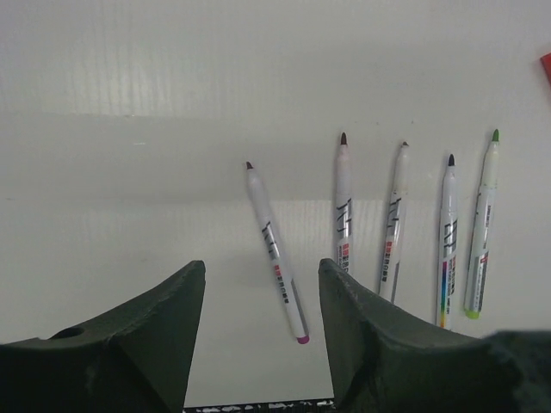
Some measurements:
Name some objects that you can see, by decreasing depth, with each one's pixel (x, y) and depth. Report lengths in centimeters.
1. white marker pen: [448, 238]; 21.9 cm
2. white marker pen: [485, 207]; 21.4 cm
3. white marker pen: [343, 239]; 21.3 cm
4. white marker pen: [397, 209]; 20.8 cm
5. white marker pen: [257, 194]; 20.0 cm

